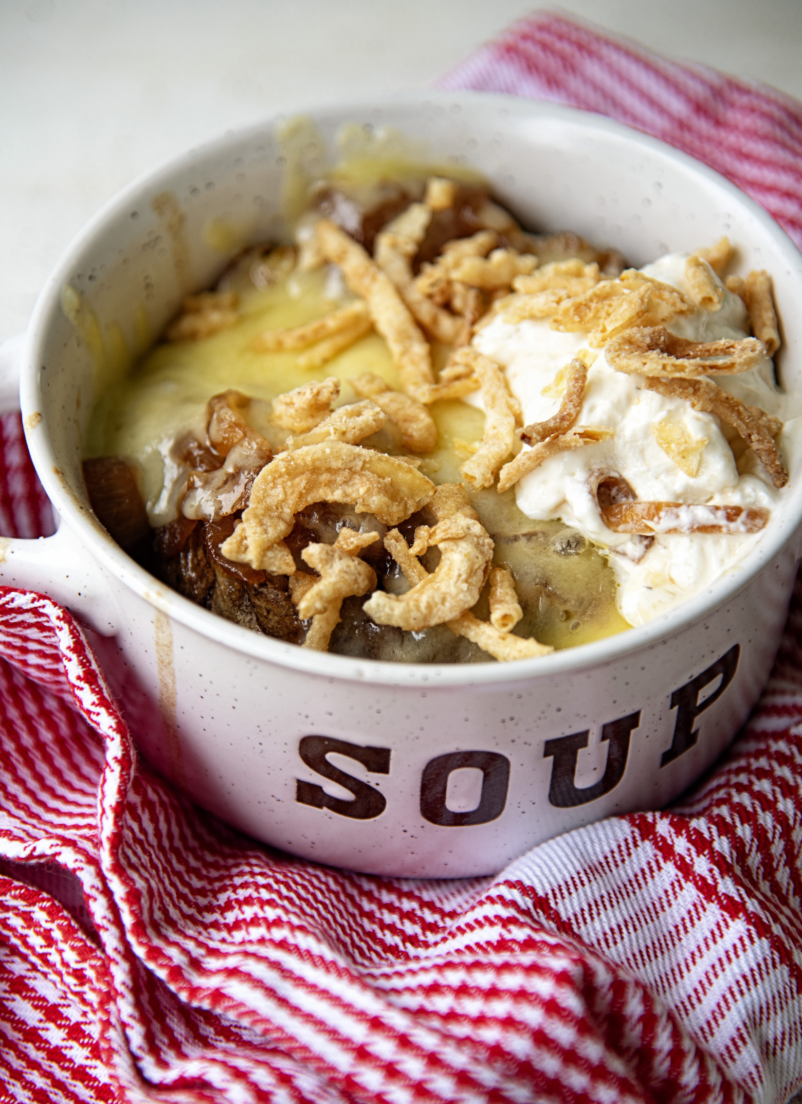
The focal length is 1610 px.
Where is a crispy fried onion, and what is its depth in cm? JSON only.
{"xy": [321, 485], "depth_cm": 24.7}
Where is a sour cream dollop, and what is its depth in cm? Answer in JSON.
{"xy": [641, 448], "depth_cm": 25.2}
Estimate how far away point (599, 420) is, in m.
0.251
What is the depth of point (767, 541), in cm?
23.7
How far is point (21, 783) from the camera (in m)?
0.268
